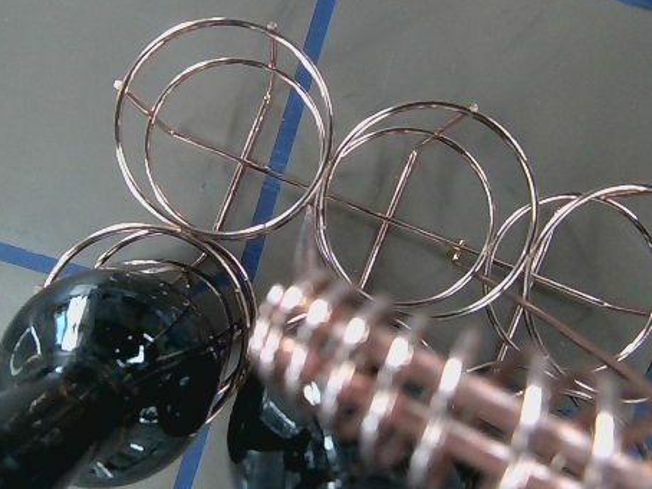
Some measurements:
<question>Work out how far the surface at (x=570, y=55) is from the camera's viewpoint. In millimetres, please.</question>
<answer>380</answer>
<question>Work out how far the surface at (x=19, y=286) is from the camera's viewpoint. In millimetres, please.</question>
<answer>371</answer>
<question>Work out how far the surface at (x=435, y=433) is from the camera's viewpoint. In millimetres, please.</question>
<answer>159</answer>
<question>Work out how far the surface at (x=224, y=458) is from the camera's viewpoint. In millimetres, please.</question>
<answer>376</answer>
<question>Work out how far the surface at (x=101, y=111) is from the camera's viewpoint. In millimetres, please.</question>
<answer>372</answer>
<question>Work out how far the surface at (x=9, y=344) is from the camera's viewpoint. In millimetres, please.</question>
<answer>209</answer>
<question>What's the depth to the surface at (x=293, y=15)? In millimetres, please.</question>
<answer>375</answer>
